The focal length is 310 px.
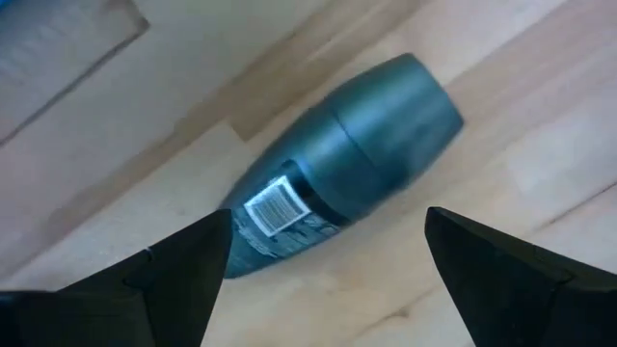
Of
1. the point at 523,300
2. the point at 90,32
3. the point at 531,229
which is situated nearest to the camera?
the point at 523,300

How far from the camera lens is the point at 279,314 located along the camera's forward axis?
162 millimetres

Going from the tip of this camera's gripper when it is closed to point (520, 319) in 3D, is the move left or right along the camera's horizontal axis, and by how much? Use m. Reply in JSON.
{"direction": "right", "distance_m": 0.036}

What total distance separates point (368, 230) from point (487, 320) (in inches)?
3.02

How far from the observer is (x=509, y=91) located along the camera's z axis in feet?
0.460

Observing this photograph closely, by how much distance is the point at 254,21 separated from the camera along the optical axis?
12.3cm

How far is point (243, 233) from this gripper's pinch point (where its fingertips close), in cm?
3.7

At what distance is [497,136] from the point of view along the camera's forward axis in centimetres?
14.6

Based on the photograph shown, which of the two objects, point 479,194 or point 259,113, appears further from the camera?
point 479,194

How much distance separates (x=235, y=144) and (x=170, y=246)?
0.067m

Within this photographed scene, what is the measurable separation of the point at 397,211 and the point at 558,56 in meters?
0.098

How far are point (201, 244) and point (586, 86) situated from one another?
0.177 meters

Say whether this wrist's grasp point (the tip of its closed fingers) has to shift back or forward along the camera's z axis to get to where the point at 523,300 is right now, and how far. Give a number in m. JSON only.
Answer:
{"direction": "back", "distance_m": 0.042}

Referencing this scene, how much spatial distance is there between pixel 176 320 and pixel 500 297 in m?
0.075

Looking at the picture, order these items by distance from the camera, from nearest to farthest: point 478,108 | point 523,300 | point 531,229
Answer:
point 523,300, point 478,108, point 531,229

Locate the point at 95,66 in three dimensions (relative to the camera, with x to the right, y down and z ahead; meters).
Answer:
(-0.083, -0.042, 0.122)

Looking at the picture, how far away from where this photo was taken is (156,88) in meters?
0.127

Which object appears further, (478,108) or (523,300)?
(478,108)

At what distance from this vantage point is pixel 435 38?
13.1 cm

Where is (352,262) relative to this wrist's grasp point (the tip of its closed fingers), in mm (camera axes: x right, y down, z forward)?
(12, 26, 48)

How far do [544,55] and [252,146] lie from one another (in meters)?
0.134

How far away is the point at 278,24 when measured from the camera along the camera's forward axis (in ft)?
0.406

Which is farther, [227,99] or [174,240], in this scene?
[227,99]

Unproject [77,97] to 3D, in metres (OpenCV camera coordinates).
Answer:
(-0.092, -0.030, 0.125)

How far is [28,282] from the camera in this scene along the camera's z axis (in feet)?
0.479

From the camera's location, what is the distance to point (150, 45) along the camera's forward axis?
12.2 cm

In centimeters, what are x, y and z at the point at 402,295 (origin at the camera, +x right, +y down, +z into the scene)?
(5.1, 6.4, 16.6)
